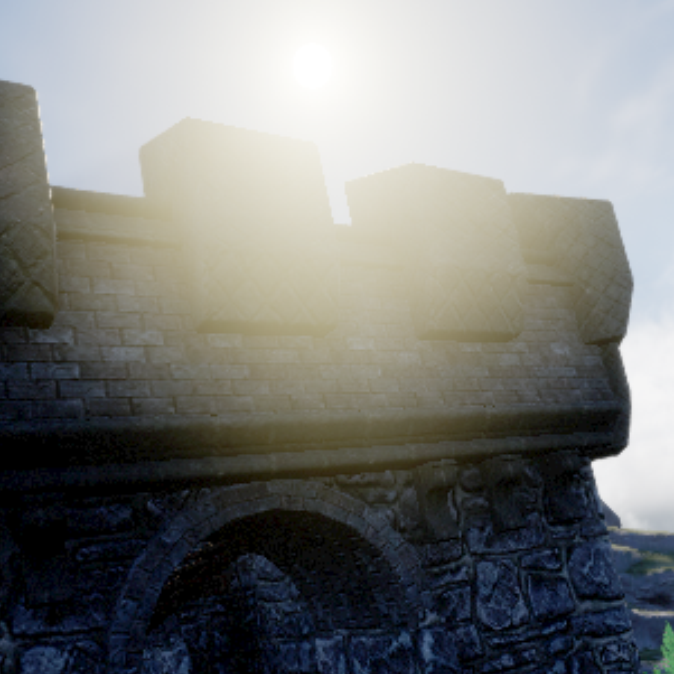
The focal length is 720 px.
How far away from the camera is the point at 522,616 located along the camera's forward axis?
769cm

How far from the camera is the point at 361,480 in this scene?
7.30 metres

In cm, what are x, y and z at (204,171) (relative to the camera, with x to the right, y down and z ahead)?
(-114, -136, 651)

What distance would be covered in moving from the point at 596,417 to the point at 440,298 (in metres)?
2.86

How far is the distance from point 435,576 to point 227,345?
10.7 feet

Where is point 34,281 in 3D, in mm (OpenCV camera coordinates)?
(-2257, -378, 5496)

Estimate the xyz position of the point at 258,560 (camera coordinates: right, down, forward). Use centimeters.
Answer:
(-153, 440, 1343)

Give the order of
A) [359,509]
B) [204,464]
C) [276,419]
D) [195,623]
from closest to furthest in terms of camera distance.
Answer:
1. [204,464]
2. [276,419]
3. [359,509]
4. [195,623]

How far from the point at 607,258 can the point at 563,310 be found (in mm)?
907

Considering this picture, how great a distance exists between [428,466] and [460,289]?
6.23 ft

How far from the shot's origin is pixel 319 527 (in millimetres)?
7156

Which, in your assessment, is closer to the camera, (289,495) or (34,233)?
(34,233)

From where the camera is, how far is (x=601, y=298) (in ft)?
30.7

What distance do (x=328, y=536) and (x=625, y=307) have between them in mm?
4844

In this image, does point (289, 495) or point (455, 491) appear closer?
point (289, 495)

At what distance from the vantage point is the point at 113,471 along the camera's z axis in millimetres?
5622

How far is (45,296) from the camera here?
553 cm

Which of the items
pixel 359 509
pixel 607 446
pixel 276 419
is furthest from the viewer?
pixel 607 446

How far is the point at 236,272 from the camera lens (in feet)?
21.0

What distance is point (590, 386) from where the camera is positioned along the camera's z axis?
901cm

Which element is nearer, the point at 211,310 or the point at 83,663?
the point at 83,663

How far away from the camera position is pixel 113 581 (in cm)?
566

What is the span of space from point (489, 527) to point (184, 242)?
14.8ft
